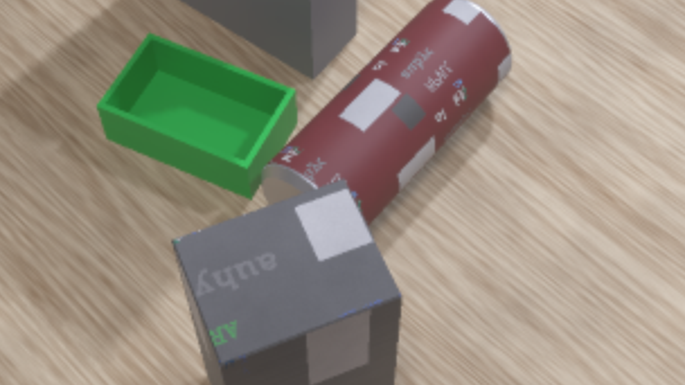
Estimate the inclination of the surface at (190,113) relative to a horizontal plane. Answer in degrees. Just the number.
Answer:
0
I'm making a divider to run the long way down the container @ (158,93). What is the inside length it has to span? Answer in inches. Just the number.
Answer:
3
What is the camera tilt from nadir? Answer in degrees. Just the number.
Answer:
31
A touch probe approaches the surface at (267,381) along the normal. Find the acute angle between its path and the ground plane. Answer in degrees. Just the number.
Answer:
0
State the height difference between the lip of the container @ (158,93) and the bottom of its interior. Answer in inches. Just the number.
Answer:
1
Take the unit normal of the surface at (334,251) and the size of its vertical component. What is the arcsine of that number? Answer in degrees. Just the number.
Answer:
90
